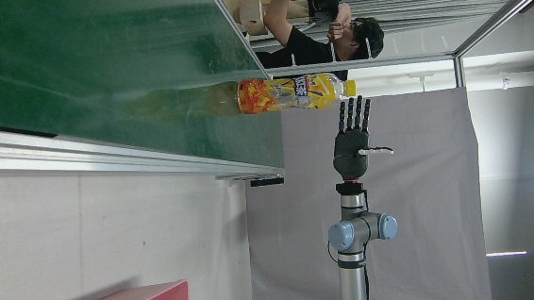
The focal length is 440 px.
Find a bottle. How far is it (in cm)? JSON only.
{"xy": [315, 91], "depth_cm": 87.3}
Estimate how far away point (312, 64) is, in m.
1.81
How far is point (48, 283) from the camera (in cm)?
54.5
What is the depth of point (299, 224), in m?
1.75
